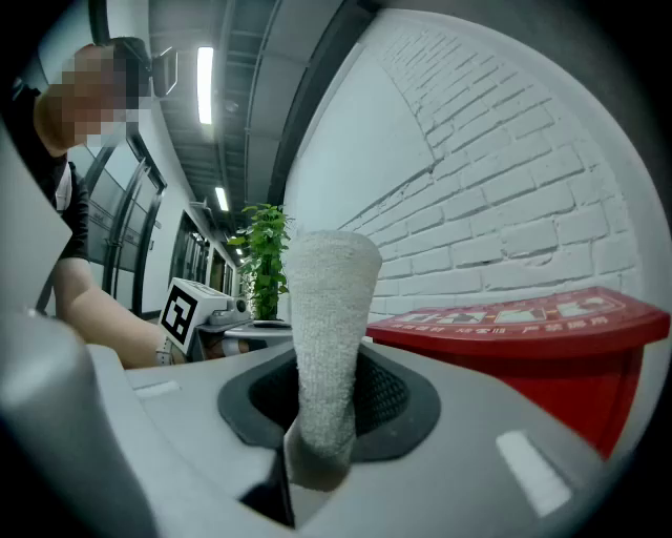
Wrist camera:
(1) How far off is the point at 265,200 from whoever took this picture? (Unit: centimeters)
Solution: 347.3 cm
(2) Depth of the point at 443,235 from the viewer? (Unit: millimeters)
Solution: 370 mm
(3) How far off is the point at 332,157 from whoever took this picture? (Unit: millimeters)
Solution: 1055 mm
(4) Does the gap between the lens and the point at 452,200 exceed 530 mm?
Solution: no
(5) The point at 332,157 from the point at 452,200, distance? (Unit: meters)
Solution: 1.000 m
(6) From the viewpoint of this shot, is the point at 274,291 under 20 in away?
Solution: no
